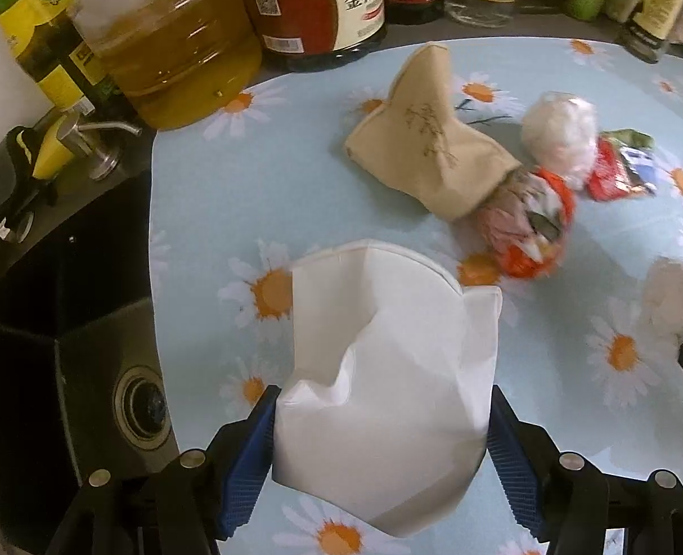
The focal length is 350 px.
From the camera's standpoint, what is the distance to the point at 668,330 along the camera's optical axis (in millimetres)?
94

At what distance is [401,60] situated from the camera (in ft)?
0.73

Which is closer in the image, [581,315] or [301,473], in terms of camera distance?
[301,473]

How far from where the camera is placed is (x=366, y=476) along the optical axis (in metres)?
0.09

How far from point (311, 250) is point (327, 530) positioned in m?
0.15

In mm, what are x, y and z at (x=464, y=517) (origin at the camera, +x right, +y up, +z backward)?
(59, -120, -135)

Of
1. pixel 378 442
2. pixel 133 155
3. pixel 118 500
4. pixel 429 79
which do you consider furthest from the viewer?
pixel 133 155

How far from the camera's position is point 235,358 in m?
0.18

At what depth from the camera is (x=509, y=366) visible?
0.505 feet

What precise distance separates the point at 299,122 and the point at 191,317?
141 millimetres

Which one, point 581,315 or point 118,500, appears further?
point 581,315

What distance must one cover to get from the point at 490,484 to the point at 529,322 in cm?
8.6

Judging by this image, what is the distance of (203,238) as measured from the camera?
0.659ft

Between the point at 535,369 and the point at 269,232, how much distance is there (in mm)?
162

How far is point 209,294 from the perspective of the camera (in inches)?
7.47

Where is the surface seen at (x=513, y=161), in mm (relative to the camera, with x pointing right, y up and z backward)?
(78, 55, -141)

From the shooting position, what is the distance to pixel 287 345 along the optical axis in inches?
6.88

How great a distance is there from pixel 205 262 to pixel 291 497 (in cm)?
13.9

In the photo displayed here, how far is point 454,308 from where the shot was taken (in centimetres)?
10.5

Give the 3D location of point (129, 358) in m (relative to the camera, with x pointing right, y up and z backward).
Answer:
(-0.296, -0.103, -0.404)

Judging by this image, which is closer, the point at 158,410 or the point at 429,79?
the point at 429,79

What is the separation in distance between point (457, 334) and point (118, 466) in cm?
50.6

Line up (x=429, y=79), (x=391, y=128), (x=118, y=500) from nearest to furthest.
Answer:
(x=118, y=500), (x=429, y=79), (x=391, y=128)
